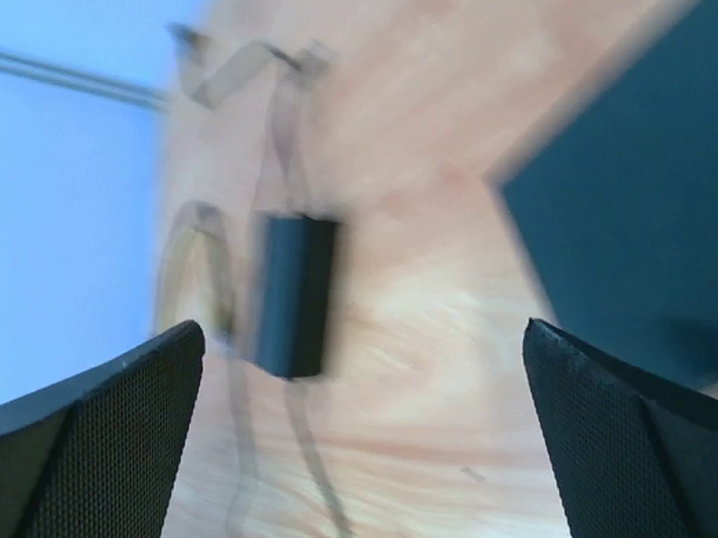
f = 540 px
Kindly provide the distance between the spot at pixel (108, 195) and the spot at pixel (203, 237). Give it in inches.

~14.7 in

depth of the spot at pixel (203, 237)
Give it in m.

~0.621 m

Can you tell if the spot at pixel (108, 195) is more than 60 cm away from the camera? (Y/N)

Y

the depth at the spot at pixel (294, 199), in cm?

~42.1 cm

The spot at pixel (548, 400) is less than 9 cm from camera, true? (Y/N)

N

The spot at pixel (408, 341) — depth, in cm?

~28.5 cm

